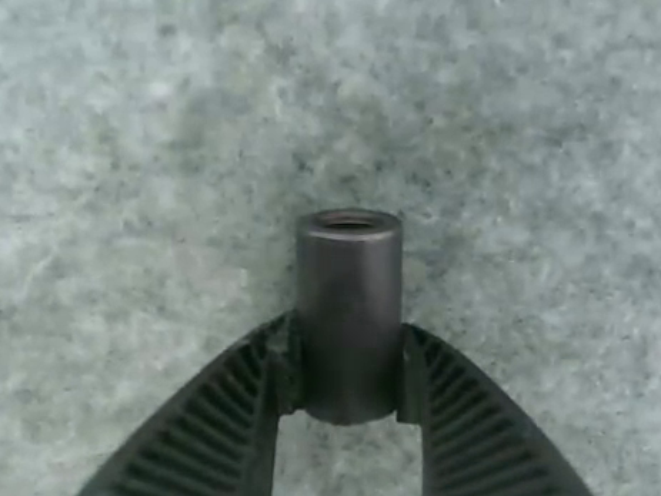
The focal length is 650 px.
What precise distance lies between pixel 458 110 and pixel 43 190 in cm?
8.0

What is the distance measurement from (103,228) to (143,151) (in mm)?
17

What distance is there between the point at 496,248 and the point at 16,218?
0.302 ft

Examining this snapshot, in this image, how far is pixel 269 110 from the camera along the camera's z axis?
12.1 centimetres

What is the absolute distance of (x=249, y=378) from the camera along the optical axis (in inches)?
4.20

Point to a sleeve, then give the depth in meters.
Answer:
(347,284), 0.109 meters

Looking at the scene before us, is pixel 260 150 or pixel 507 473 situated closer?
pixel 507 473

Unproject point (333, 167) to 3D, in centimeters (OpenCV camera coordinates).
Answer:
(0.1, -1.5, 12.2)

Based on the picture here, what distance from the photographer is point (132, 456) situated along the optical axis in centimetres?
8.9

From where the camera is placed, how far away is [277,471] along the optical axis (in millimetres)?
132

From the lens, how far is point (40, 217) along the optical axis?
5.03 inches

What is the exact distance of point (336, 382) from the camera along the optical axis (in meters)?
0.114

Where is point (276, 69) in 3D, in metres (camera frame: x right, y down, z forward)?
(-0.010, -0.033, 0.120)

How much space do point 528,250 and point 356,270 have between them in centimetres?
3.7

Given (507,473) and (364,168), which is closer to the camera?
(507,473)

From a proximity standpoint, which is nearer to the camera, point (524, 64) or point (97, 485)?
point (97, 485)

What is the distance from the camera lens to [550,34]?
116mm

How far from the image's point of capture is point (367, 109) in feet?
0.393
